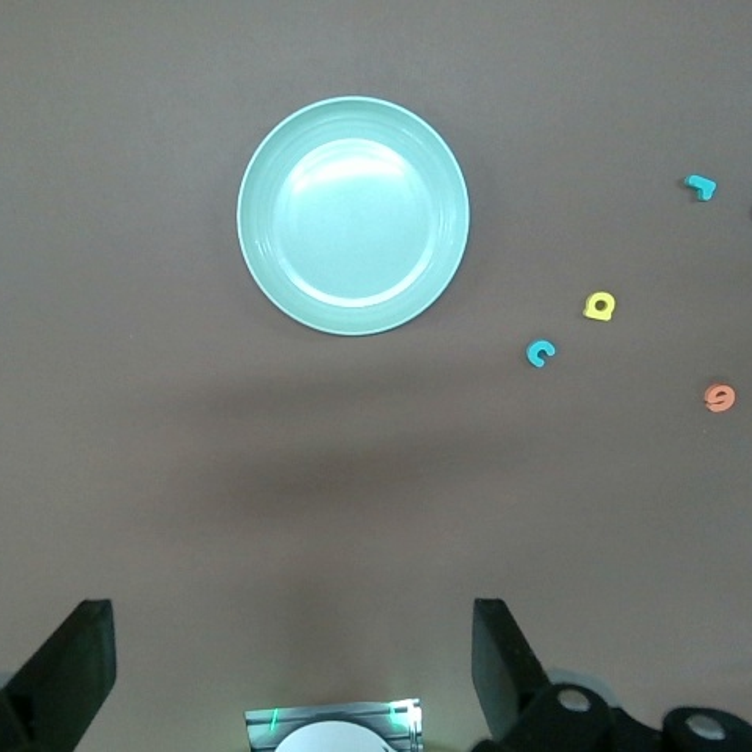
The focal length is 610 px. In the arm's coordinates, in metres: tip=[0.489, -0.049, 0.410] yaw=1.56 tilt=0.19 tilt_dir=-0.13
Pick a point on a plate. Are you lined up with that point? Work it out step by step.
Plate: at (354, 195)
Spot straight below the gripper: (331, 332)
Offset right in the image ≈ 0.022 m
Offset up in the image ≈ 0.117 m
Image right, in the arm's axes = (cos(yaw), sin(yaw)) = (cos(1.56), sin(1.56)) = (0.011, 1.000)
Image up, in the arm's axes = (-sin(yaw), cos(yaw)) = (-1.000, 0.011)
Move = offset right × image right + offset up × image up = 0.022 × (0.011, 1.000) + 0.117 × (-1.000, 0.011) = (-0.117, 0.023) m
Goal = tip + move = (0.489, -0.049) + (-0.117, 0.023) = (0.372, -0.026) m
Distance to move = √((-0.117)² + 0.023²) = 0.119 m
Lined up (within 0.02 m)? 0.119 ≥ 0.02, so no
